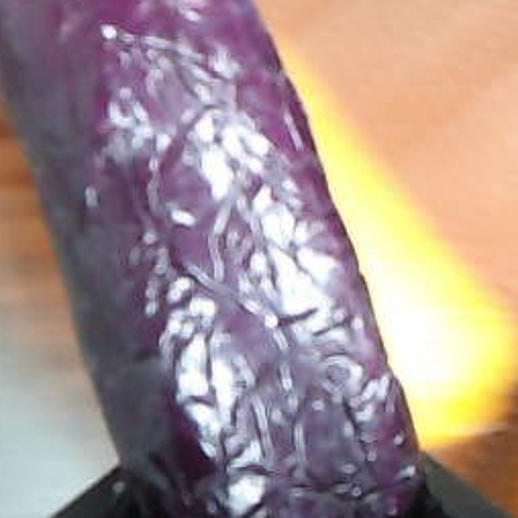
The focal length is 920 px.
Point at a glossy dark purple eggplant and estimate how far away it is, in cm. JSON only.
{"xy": [225, 321], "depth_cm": 10.4}
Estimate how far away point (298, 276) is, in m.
0.106
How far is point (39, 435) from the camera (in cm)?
34.5
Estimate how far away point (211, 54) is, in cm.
10.6
